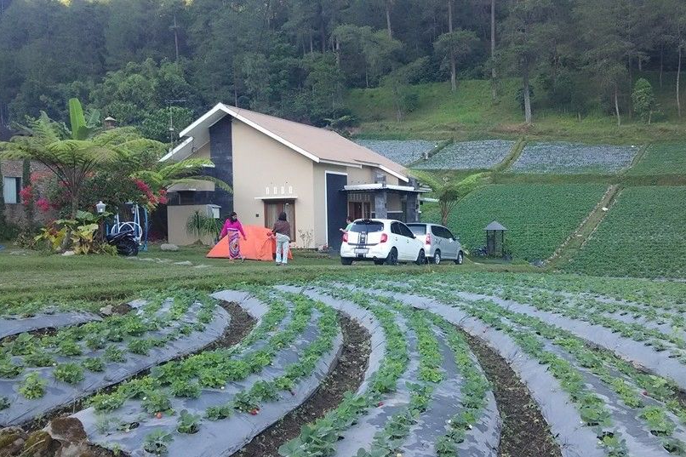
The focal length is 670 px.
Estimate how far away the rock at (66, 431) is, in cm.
468.0
